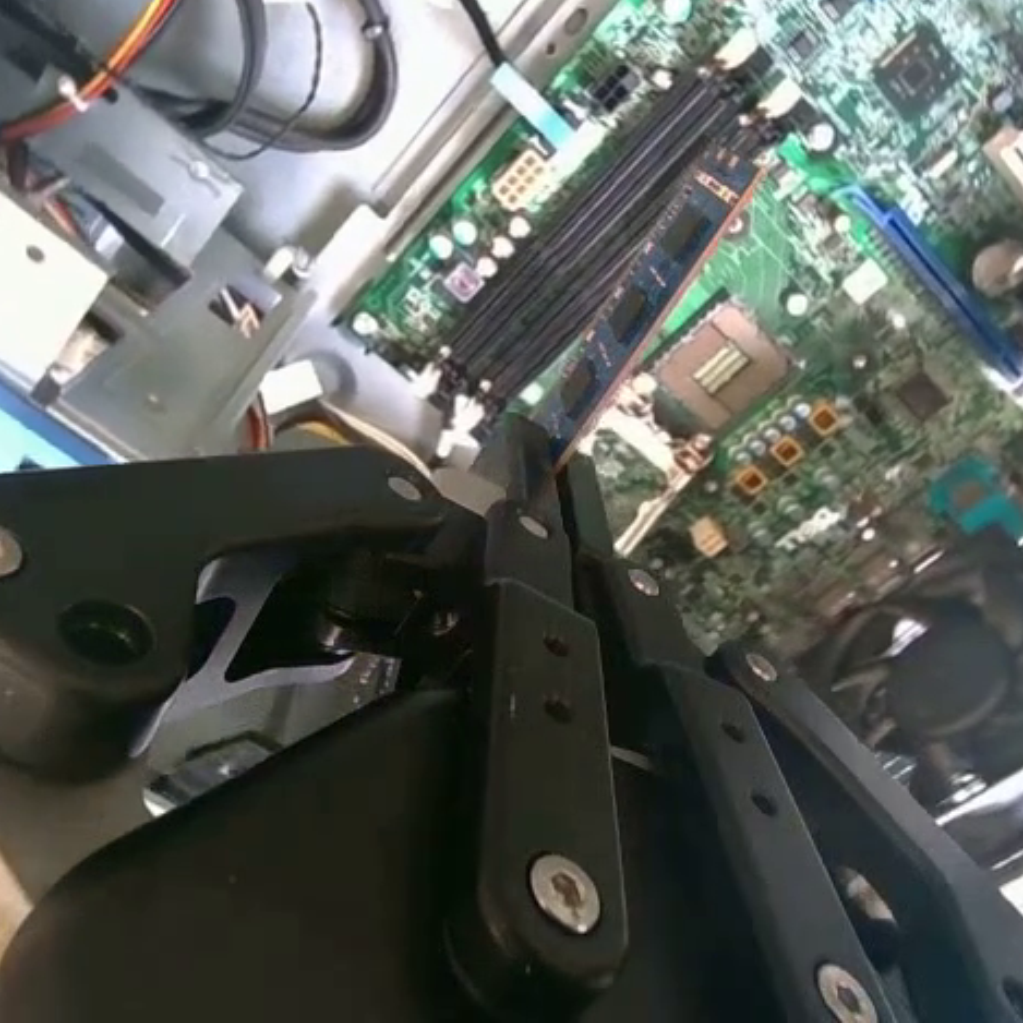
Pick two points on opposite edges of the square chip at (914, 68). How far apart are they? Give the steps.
Physical size ~ 2.3 cm
Edge pixels: (895, 49), (943, 96)
Apparent size = sqrt((943 - 895)**2 + (96 - 49)**2) = 67 px
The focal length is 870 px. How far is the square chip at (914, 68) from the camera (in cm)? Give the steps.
Depth = focal length * physical size / apparent size = 870 * 2.3 / 67 = 29.9 cm
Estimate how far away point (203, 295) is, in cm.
27.0
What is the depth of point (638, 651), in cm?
10.4
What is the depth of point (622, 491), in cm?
36.0
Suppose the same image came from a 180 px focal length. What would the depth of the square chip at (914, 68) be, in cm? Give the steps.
Depth = focal length * physical size / apparent size = 180 * 2.3 / 67 = 6.2 cm
